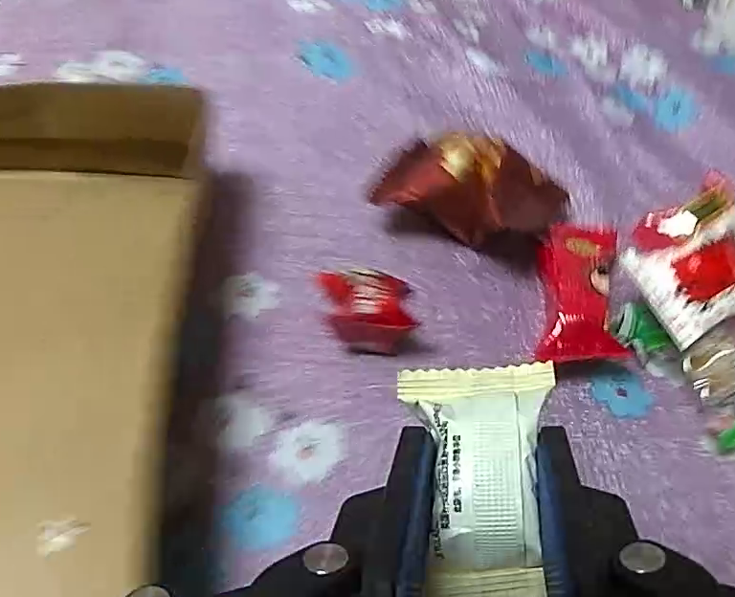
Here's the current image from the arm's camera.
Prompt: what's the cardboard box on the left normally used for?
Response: It's normally used for storing or shipping things.

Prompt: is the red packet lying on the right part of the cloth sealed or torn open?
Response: sealed

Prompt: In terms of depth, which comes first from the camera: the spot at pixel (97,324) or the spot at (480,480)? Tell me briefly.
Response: The spot at (480,480), by the look of it.

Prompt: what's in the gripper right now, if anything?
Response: a small white and cream wrapped packet

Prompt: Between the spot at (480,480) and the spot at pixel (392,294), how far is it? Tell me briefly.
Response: Looks like 8.0cm.

